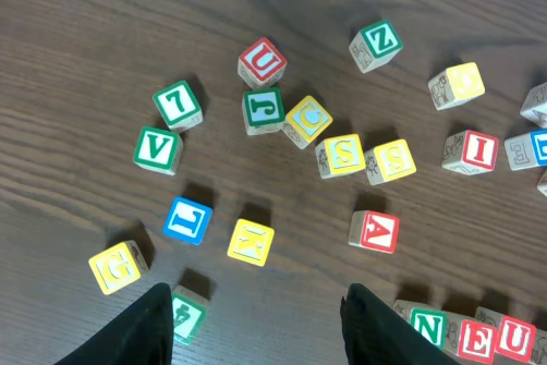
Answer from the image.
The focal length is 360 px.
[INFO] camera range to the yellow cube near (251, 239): 274 millimeters
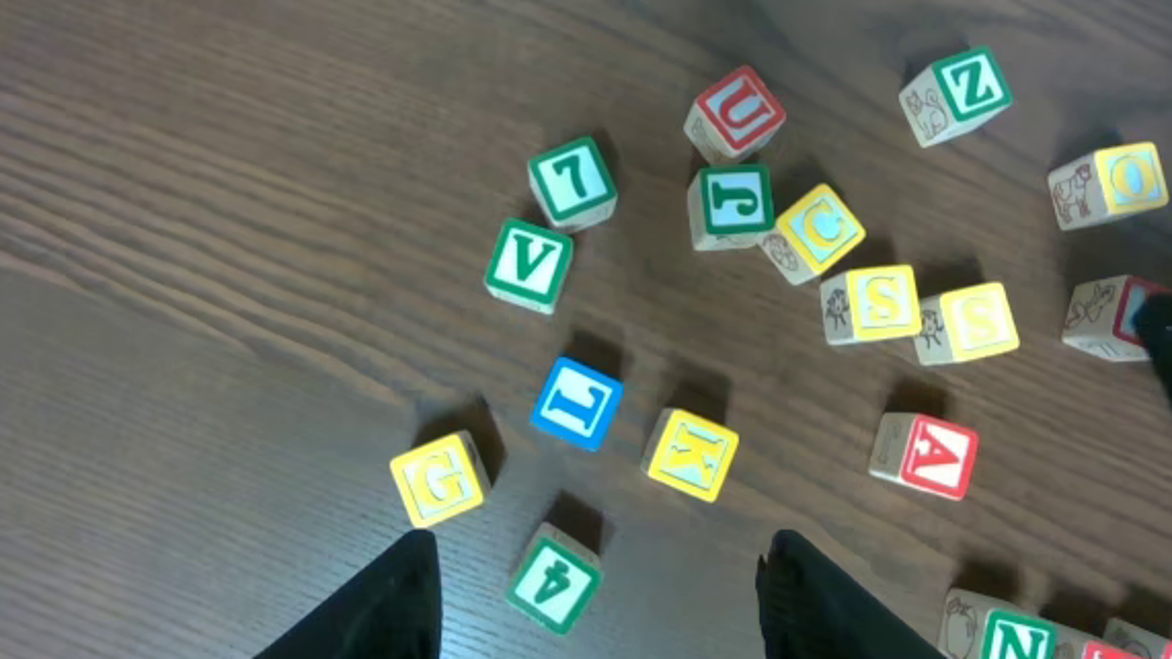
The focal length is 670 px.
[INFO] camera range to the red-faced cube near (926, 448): 277 millimeters
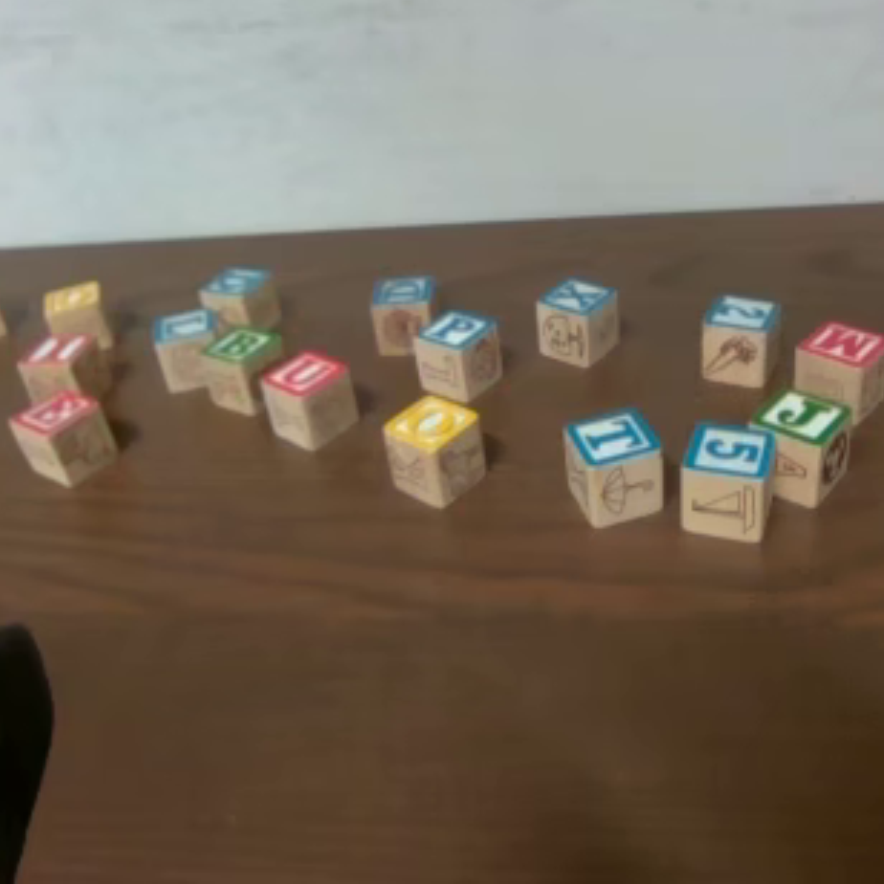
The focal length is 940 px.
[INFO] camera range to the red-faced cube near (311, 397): 411 millimeters
